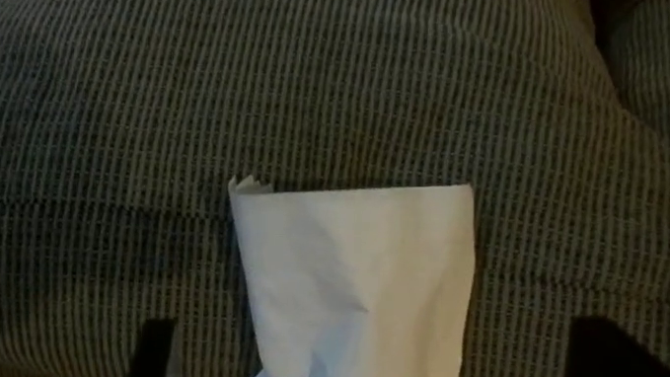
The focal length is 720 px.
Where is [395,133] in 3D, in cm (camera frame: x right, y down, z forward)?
(3.1, -2.9, 39.8)

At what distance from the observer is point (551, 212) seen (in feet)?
1.249

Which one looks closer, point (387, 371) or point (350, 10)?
point (387, 371)

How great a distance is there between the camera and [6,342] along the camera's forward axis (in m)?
0.373

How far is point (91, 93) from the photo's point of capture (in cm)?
38.8

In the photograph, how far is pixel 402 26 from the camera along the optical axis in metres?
0.428

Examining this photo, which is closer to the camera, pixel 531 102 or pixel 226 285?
pixel 226 285

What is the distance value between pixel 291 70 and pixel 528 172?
136 mm

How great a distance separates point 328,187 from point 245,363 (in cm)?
10.6

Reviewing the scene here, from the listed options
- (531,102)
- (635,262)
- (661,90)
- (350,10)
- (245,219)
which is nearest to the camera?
(245,219)

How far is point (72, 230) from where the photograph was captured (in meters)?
0.358

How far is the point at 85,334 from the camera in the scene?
14.59 inches

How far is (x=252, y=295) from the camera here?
0.344m

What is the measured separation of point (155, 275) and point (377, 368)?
122 millimetres

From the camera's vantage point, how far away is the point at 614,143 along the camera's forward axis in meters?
0.401

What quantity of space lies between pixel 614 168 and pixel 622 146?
16 mm

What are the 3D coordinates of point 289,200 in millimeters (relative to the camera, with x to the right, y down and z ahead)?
(-21, 6, 324)

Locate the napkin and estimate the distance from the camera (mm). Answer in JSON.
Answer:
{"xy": [360, 314], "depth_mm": 333}
